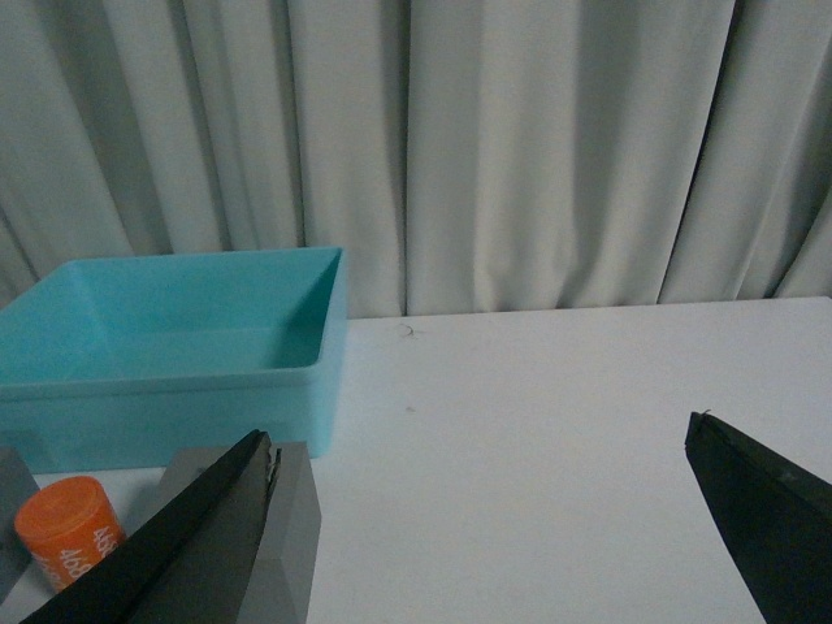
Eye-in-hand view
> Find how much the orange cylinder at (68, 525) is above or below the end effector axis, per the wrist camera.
Move 7.4 in down.
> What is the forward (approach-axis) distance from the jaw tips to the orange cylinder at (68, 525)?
4.9 in forward.
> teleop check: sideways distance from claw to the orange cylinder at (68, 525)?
That's 8.4 in to the left.
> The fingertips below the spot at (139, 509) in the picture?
No.
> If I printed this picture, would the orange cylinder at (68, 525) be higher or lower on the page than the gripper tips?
In the picture, the orange cylinder at (68, 525) appears lower than the gripper tips.
